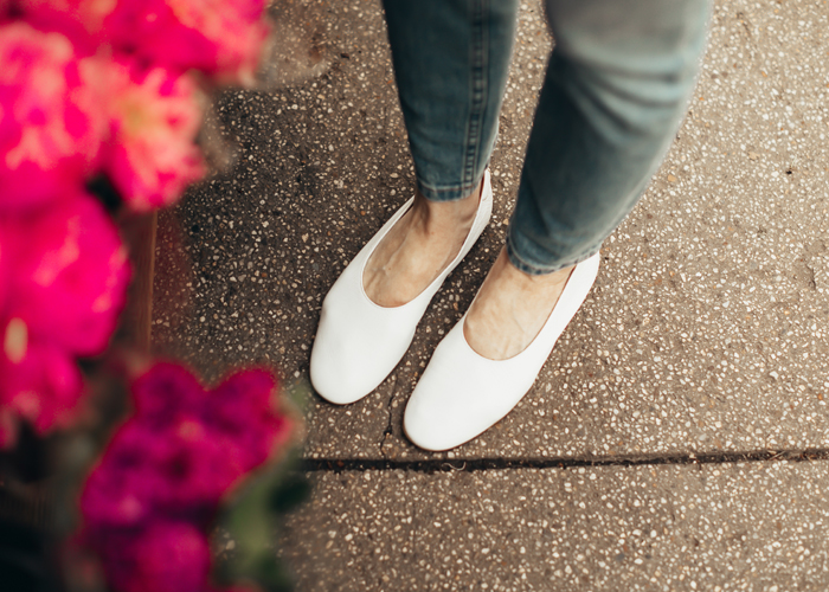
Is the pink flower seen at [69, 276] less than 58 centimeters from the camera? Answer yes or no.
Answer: Yes.
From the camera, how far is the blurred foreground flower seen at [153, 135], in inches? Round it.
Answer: 13 inches.
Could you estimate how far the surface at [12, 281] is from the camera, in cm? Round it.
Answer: 31 centimeters.
